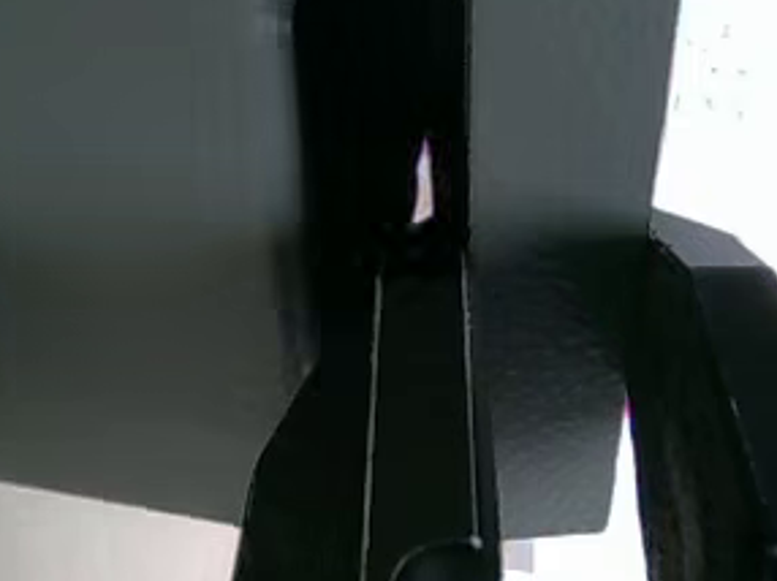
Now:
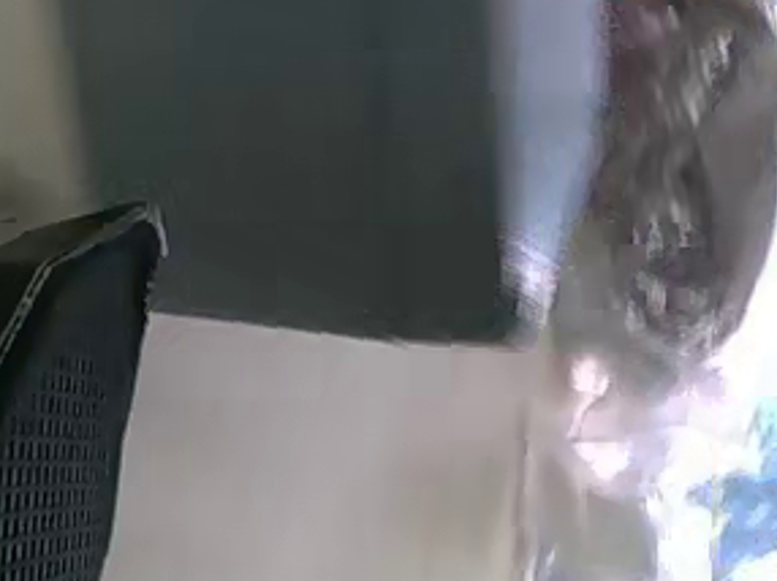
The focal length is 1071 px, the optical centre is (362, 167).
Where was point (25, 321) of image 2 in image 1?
on the gripper
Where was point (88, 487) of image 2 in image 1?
on the gripper
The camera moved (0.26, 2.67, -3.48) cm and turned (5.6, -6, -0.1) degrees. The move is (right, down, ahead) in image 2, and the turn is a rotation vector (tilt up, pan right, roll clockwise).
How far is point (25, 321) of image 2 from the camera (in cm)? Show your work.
Match in image 1: it moves with the camera, so can't triangulate
Depth ≈ 7.2 cm
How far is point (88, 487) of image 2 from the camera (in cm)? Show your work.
Match in image 1: it moves with the camera, so can't triangulate
Depth ≈ 8.2 cm
